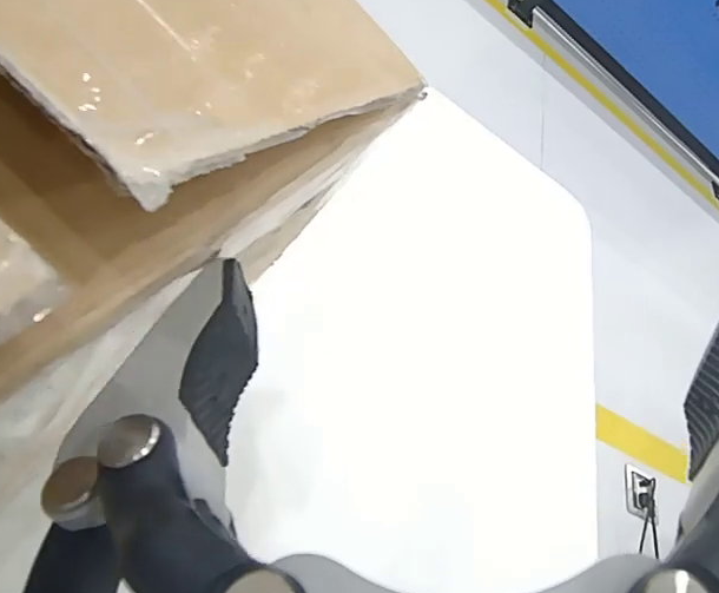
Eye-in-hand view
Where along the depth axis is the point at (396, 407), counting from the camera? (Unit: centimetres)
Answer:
32.5
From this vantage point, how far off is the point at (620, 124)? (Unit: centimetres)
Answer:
224.2
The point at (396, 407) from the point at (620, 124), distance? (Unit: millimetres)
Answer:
2323
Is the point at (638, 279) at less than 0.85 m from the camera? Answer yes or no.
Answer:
no
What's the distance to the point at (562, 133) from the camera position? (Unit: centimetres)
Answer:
191.1
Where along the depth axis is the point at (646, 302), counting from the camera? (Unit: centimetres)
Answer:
170.5
